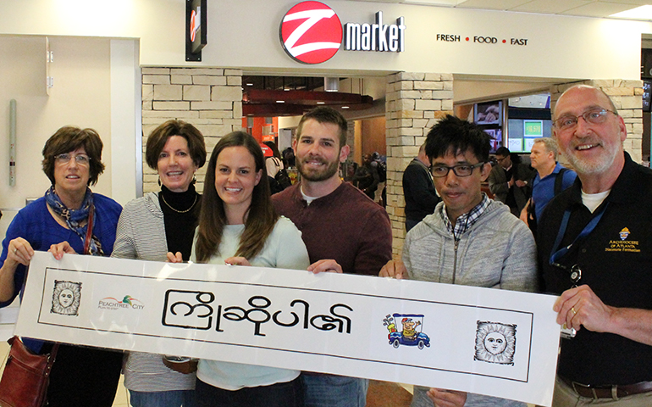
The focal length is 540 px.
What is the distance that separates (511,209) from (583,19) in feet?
9.01

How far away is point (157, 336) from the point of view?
209 cm

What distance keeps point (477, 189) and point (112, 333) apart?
4.98 feet

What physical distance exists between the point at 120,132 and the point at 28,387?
389 cm

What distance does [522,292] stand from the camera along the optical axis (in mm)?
1759

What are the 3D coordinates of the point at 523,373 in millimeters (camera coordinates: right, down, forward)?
(645, 553, 1750)

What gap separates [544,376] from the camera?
1.73 m

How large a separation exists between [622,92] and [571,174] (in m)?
3.64

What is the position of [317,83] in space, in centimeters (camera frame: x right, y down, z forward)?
(-23, -346, 1550)

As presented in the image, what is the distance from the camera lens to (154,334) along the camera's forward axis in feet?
6.88

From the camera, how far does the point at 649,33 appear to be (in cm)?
739

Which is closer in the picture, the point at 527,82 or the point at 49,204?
the point at 49,204

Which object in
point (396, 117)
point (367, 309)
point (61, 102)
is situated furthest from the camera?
point (396, 117)

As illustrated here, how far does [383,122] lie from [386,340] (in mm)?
13812

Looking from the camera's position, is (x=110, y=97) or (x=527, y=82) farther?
(x=527, y=82)

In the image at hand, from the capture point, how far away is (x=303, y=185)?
92.7 inches

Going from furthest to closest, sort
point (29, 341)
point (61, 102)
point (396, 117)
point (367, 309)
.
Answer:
point (396, 117) > point (61, 102) > point (29, 341) > point (367, 309)

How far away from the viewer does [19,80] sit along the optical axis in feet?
17.7

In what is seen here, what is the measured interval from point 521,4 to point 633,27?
6.59 ft

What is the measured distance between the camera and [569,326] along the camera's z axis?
5.44 feet

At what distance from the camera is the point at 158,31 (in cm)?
555

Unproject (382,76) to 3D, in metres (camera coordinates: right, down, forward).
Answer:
(0.71, -1.59, 6.73)

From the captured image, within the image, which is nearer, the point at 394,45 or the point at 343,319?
the point at 343,319
